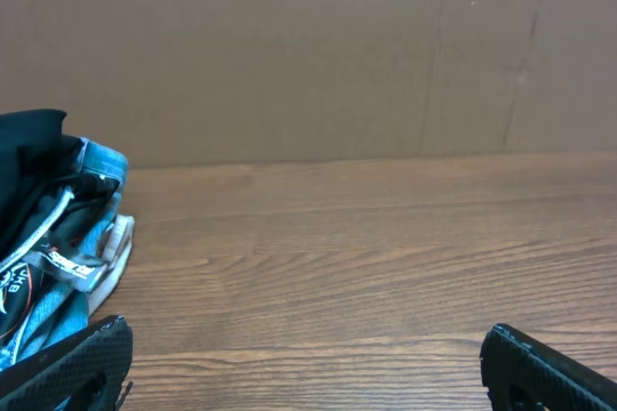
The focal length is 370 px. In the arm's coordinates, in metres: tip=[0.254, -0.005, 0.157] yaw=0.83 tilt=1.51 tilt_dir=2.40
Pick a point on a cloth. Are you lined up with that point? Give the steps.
Cloth: pixel (55, 319)
Where the gripper would land if lowered straight down: below the image
Gap right in the image ~ -0.182 m
Gap up in the image ~ 0.123 m
Image right, in the arm's axes = (cos(yaw), sin(yaw)) = (cos(0.83), sin(0.83)) = (0.675, 0.738)
Image up, in the arm's axes = (-sin(yaw), cos(yaw)) = (-0.738, 0.675)
Move = gap right * image right + gap up * image up = -0.182 * (0.675, 0.738) + 0.123 * (-0.738, 0.675) = (-0.214, -0.051) m
Target = tip + move = (0.254, -0.005) + (-0.214, -0.051) = (0.040, -0.056) m
Distance to move = sqrt((-0.214)**2 + (-0.051)**2) = 0.220 m
Lined up (within 0.02 m)? 0.220 >= 0.02, so no
